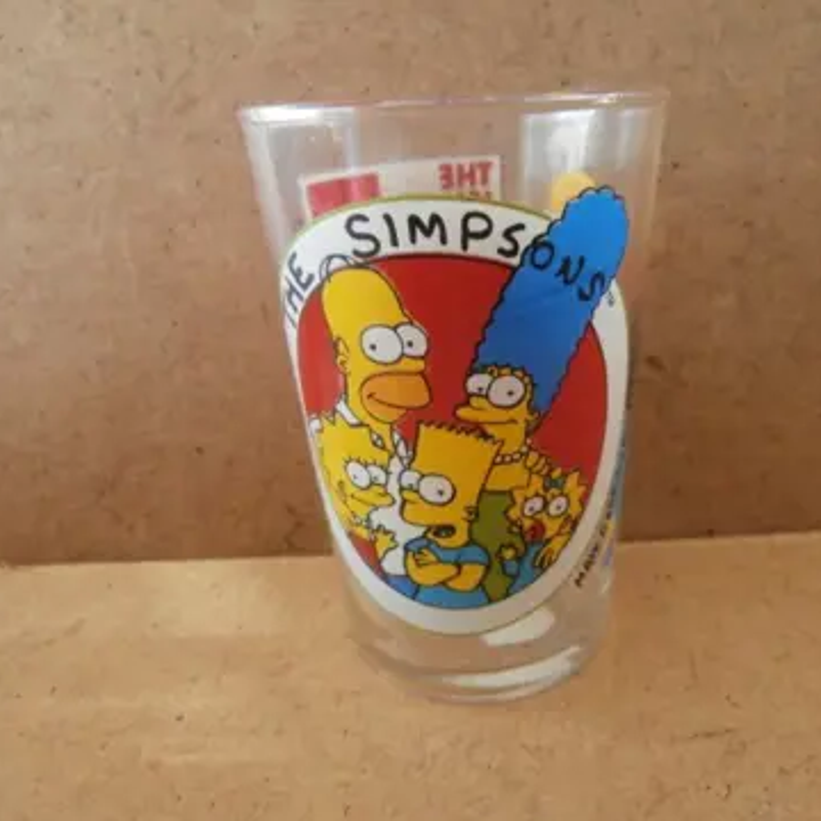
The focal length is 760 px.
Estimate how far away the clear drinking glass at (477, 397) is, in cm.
16.2
